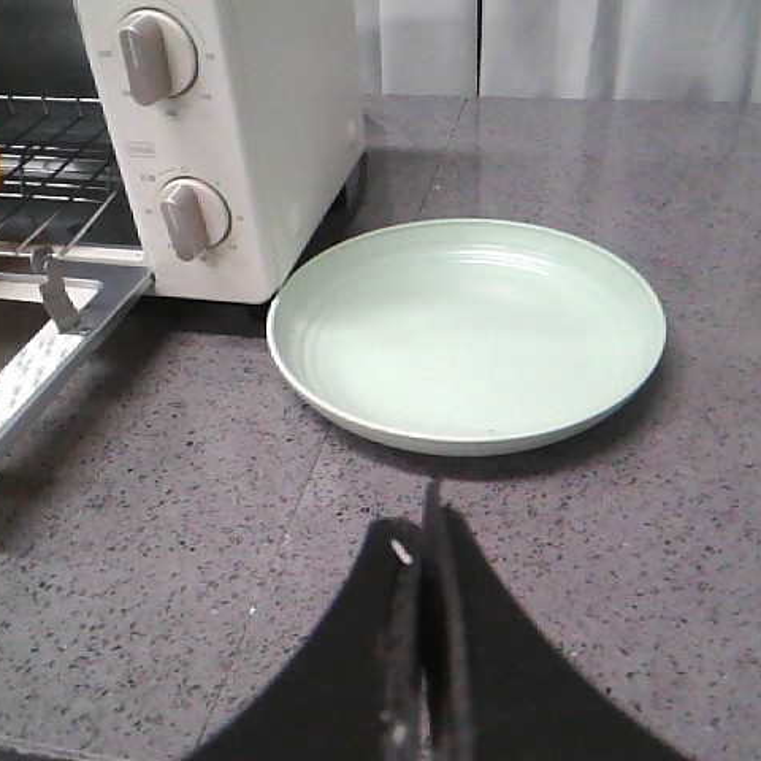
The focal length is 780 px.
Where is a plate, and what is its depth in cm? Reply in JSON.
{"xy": [443, 336], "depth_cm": 41.5}
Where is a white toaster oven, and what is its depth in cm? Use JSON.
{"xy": [178, 141], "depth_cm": 35.4}
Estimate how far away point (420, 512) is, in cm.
32.0
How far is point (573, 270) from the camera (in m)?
0.438
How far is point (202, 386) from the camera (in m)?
0.394
